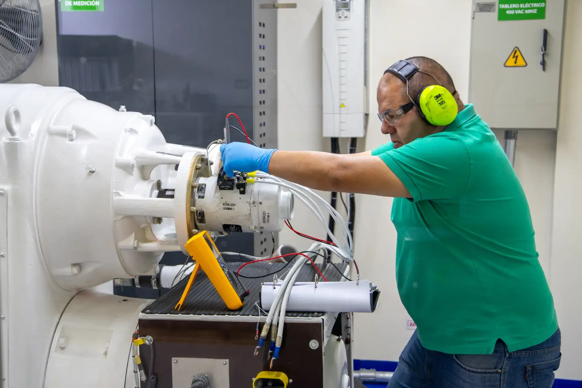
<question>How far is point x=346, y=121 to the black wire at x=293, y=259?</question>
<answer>Approx. 70 cm</answer>
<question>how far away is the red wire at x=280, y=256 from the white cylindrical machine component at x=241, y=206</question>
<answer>Approx. 27 cm</answer>
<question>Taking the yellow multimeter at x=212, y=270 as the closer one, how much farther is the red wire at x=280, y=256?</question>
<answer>Approx. 31 cm</answer>
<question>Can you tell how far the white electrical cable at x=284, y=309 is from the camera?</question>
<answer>Approx. 178 cm</answer>
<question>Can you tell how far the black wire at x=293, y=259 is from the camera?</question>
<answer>Approx. 226 cm</answer>
